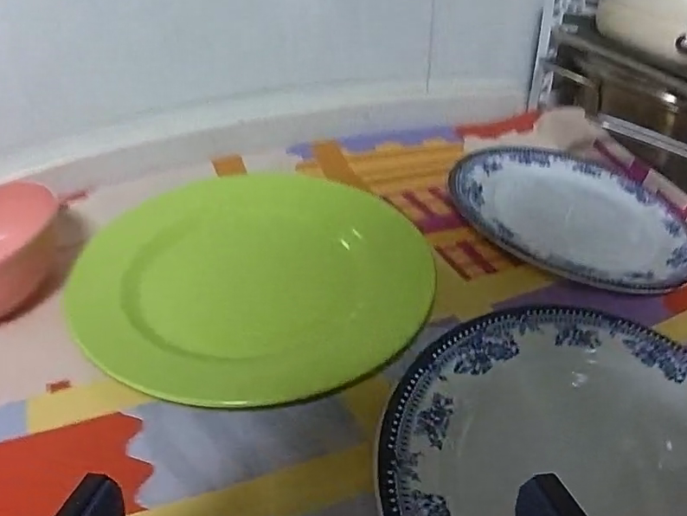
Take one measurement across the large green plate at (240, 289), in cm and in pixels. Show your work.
Physical span ≈ 20.5 cm
Edges: (64, 300), (434, 281)
Span in the image = √((434 - 64)² + (300 - 281)²) = 370 px
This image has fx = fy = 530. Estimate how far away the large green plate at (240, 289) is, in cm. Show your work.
Distance = focal length · physical span / span in the image = 530 · 20.5 / 370 = 29.4 cm
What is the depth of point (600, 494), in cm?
20.4
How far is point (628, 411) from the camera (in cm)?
23.6
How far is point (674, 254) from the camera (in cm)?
33.4
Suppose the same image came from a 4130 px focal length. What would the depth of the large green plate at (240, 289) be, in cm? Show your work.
Distance = focal length · physical span / span in the image = 4130 · 20.5 / 370 = 228.8 cm
